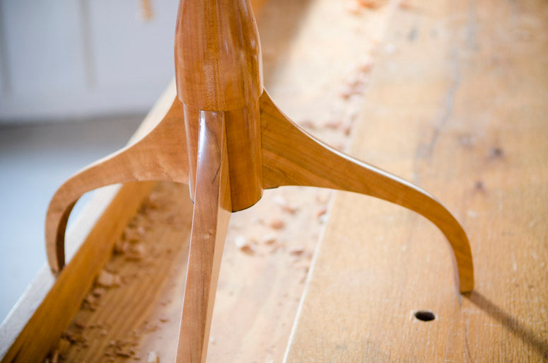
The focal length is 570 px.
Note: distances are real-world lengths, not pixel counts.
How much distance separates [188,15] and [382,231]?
0.49 m

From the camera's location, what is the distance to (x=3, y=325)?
777mm

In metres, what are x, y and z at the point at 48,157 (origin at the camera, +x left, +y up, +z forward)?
(0.77, 0.08, 1.97)

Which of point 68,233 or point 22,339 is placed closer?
point 22,339

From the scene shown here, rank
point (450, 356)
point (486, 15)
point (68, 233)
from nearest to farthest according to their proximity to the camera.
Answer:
point (450, 356) < point (68, 233) < point (486, 15)

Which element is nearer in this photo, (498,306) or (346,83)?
(498,306)

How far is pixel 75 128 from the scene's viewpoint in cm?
224

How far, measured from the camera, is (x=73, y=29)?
7.74 feet

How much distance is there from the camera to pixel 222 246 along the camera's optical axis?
644mm

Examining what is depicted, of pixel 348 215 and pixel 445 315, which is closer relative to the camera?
pixel 445 315

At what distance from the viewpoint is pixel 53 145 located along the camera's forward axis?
6.75 ft

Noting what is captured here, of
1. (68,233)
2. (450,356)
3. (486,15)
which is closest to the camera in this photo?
(450,356)

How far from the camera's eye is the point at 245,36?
2.02 ft

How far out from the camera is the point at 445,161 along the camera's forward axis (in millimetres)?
1069

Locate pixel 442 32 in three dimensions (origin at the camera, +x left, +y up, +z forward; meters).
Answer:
(-0.45, 0.40, 1.52)

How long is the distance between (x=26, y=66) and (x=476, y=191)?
196 cm

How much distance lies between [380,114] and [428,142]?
13 cm

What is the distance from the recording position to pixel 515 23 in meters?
1.52

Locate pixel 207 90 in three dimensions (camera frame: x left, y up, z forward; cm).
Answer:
(7, 10, 62)

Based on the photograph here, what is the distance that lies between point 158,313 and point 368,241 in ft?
1.13

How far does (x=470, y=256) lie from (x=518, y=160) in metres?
0.35

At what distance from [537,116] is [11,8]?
1.99 metres

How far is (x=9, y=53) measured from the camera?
2.33 m
